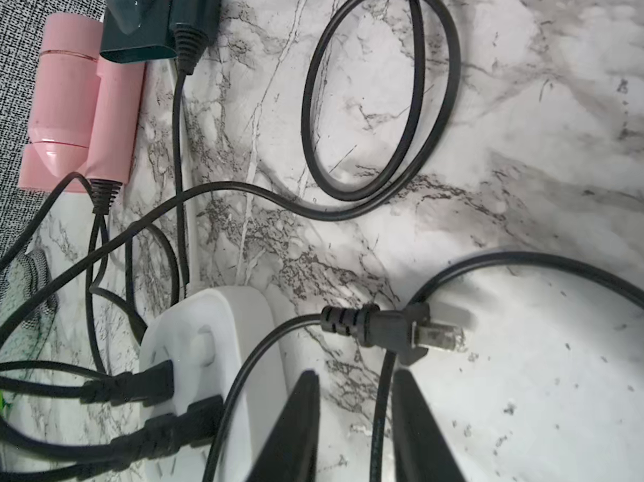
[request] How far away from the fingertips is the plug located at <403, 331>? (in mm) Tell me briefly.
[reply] Approximately 46 mm.
